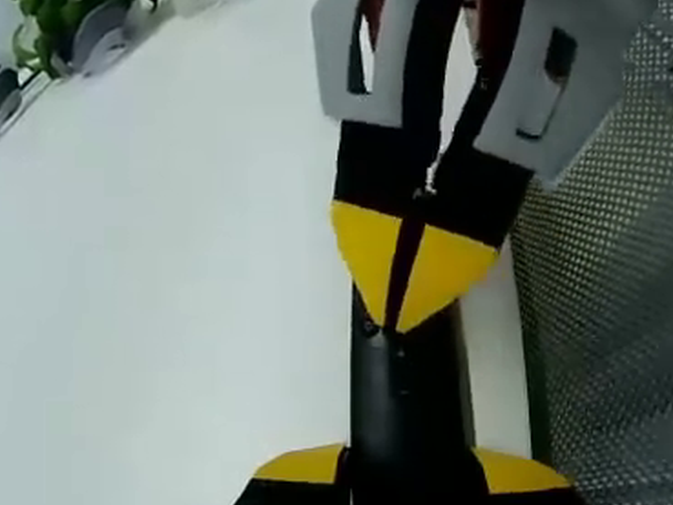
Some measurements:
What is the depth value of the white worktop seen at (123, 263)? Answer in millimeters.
Approximately 198 mm.
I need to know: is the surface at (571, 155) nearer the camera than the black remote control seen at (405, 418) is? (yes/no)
Yes.
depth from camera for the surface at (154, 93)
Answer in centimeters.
The surface at (154, 93) sits about 31.9 cm away.
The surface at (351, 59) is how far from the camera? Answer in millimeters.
I'd estimate 87 mm.
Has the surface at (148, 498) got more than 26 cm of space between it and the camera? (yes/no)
No.
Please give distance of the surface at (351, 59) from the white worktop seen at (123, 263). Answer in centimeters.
17.6 cm or so.
